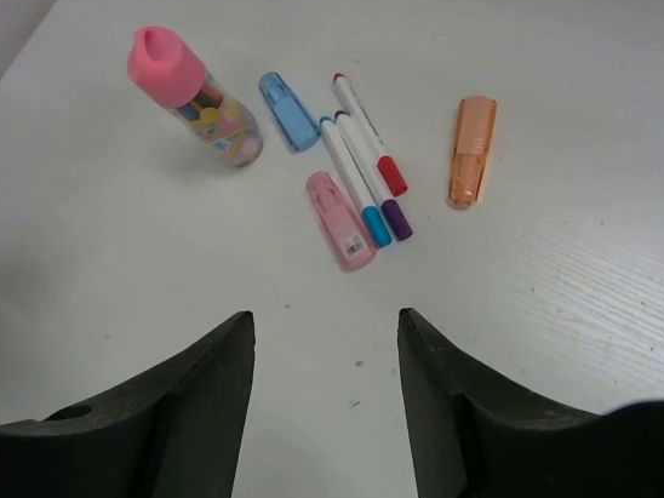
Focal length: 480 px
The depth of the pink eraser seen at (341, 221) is 0.358 m.
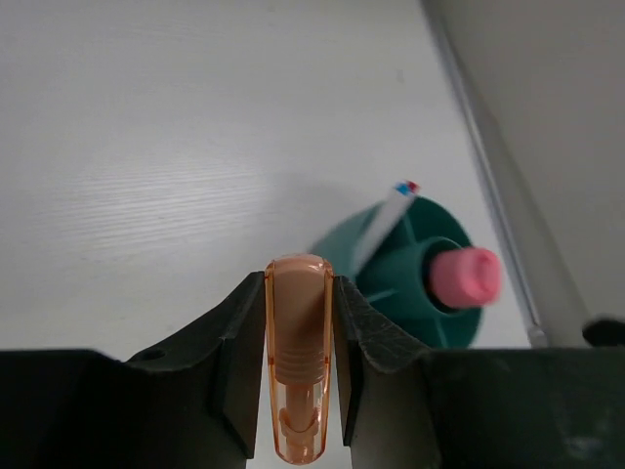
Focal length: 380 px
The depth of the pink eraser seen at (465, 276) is 0.263 m.
